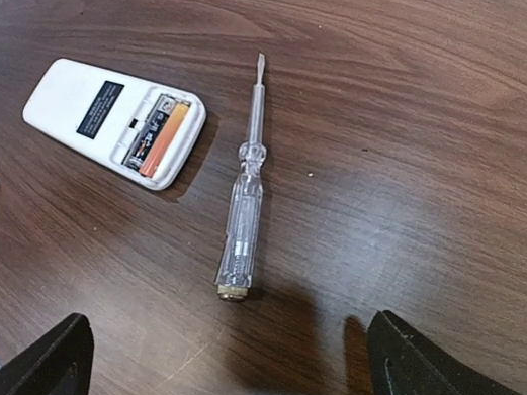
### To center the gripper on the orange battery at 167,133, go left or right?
Left

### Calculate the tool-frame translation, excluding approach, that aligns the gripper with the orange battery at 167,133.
32 millimetres left, 26 millimetres up

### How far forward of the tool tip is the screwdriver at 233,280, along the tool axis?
Around 44 millimetres

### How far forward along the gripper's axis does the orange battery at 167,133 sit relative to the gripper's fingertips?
Around 102 millimetres

